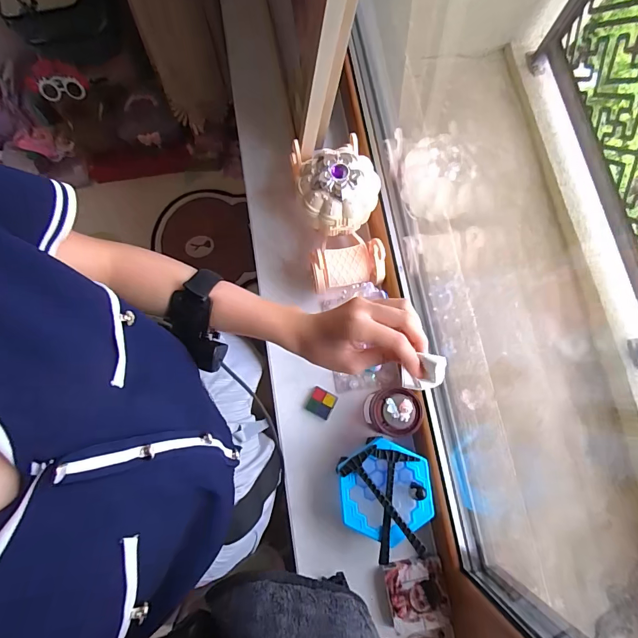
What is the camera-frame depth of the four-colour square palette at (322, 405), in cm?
59.0
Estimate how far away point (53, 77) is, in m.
1.054
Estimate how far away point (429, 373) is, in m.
0.304
